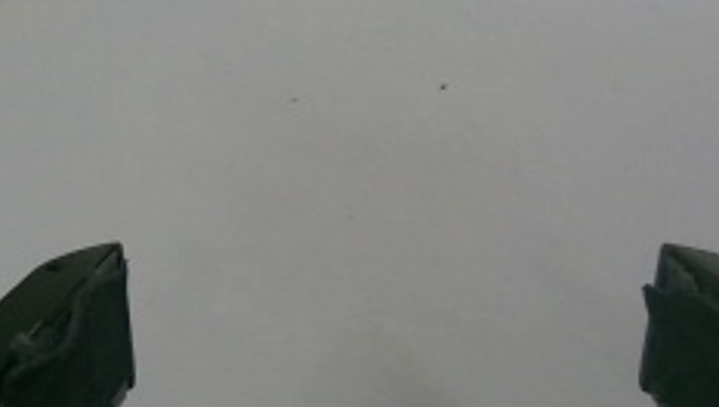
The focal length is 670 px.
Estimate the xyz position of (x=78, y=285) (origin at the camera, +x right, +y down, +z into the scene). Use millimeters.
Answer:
(-34, 10, 80)

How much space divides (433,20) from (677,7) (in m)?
0.08

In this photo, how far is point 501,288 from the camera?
0.524 ft

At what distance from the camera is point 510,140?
0.19m

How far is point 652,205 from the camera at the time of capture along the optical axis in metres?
0.18

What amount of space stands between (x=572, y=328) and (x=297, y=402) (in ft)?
0.21

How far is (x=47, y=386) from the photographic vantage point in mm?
68

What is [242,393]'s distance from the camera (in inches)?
5.56

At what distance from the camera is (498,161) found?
18.3cm

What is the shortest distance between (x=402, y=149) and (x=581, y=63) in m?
0.07

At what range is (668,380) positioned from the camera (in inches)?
3.50

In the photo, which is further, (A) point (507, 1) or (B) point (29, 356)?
(A) point (507, 1)

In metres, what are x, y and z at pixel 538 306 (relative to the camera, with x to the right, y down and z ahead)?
(0.042, 0.024, 0.157)

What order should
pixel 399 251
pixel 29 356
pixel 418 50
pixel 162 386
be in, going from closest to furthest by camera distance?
pixel 29 356 → pixel 162 386 → pixel 399 251 → pixel 418 50

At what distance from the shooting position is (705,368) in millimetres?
82

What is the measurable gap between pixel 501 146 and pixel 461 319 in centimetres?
5.5

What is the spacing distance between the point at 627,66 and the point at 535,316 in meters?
0.10

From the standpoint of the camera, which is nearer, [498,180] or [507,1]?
[498,180]

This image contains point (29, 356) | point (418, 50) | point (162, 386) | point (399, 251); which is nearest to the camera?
point (29, 356)

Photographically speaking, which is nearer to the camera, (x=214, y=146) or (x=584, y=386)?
(x=584, y=386)

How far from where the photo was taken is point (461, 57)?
0.21m

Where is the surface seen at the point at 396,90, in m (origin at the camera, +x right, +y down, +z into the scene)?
(0.011, -0.032, 0.198)

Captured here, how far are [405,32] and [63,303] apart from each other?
0.526 feet
